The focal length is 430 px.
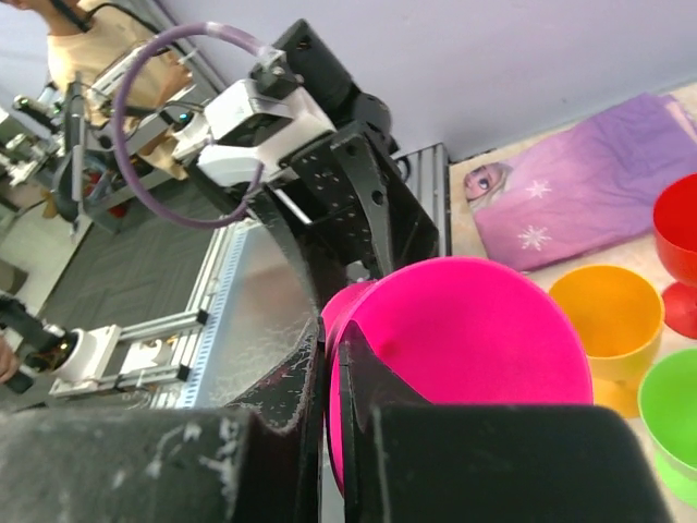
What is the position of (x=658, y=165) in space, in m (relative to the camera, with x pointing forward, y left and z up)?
(0.525, -0.386, 0.124)

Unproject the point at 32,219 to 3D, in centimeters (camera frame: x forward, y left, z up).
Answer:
(378.7, 284.0, 40.8)

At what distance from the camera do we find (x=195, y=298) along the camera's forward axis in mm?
937

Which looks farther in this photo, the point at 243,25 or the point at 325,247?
the point at 243,25

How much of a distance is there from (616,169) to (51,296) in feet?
13.775

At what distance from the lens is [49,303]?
353.8cm

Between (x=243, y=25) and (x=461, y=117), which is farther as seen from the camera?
(x=461, y=117)

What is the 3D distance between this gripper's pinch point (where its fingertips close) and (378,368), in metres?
0.054

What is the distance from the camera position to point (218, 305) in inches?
34.63

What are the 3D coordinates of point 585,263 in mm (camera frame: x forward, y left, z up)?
(526, -294, 2)

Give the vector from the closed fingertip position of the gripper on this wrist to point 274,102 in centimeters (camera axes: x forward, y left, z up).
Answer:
(10.2, 4.0, 11.6)

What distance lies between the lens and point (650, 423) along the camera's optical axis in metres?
0.287

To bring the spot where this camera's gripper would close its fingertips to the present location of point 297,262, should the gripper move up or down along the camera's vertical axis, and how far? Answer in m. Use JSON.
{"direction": "up", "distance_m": 0.022}

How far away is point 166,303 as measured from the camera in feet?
8.197

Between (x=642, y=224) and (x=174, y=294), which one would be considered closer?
(x=642, y=224)

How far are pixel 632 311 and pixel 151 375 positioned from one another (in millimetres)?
808

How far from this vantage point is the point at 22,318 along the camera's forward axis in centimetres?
84.7

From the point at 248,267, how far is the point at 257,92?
68.4 cm

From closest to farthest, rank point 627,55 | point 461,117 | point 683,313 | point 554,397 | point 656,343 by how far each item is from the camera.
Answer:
point 554,397 < point 656,343 < point 683,313 < point 627,55 < point 461,117

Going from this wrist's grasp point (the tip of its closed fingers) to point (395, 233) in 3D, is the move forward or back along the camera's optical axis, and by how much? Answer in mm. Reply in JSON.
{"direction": "forward", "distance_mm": 129}

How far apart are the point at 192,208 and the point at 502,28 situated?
8.953 feet

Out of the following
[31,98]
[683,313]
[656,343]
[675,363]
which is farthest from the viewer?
[31,98]

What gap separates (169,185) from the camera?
3510mm

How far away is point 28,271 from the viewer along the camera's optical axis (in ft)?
11.883

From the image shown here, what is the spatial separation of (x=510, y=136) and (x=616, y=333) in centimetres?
48.4

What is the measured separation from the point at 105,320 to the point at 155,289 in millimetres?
467

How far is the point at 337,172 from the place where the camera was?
0.278 m
